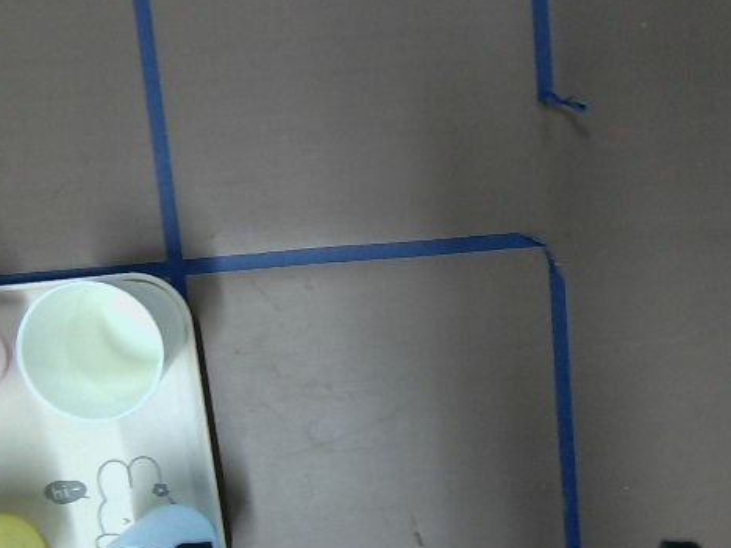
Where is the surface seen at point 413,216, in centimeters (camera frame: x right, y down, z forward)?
(3.0, -3.6, 45.6)

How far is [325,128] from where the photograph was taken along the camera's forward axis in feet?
1.483

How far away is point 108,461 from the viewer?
48.2 cm

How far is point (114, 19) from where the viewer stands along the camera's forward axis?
45.0cm

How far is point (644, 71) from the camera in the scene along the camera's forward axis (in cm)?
44.1

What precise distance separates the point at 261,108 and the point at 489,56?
5.63 inches

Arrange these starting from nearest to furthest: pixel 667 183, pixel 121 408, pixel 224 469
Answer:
pixel 121 408
pixel 667 183
pixel 224 469

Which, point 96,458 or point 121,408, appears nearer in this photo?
point 121,408

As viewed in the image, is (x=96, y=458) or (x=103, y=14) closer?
(x=103, y=14)

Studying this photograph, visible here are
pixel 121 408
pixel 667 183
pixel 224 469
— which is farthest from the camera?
pixel 224 469

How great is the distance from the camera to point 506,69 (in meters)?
0.444

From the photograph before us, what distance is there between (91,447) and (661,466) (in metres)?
0.376

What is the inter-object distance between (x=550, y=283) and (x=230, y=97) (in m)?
0.231

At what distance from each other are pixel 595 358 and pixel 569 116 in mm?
154

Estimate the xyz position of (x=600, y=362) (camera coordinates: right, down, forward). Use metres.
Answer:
(0.152, 0.058, 0.462)

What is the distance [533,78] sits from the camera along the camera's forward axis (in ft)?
1.456

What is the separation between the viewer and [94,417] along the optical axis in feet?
1.295

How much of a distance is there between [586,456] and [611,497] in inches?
1.31

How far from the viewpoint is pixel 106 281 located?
0.437 metres

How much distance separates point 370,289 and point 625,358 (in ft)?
0.558

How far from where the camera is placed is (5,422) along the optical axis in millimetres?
481

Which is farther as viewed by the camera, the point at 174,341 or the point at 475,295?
the point at 475,295

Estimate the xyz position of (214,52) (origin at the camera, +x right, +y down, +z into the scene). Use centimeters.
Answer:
(-9.2, -13.5, 45.0)
